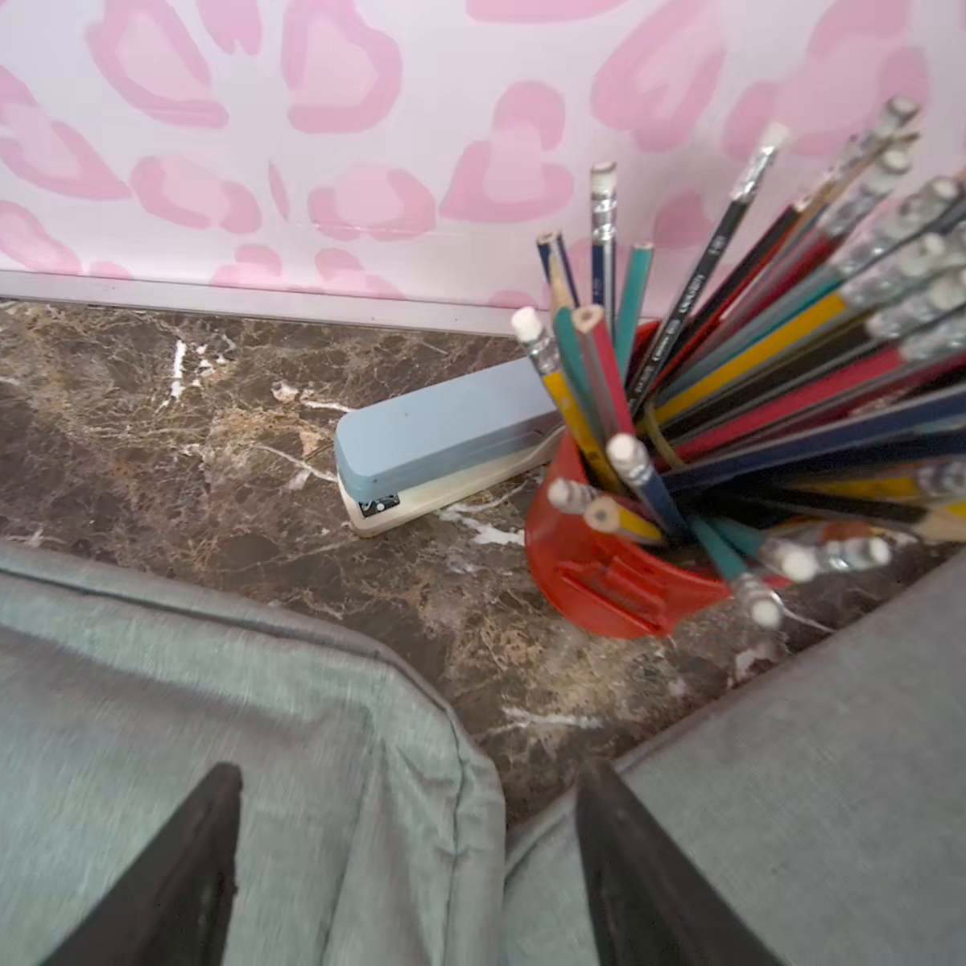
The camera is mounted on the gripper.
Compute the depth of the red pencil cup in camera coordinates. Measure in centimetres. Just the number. 20
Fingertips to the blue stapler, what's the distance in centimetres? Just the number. 17
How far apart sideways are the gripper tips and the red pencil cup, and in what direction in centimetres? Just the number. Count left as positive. -7
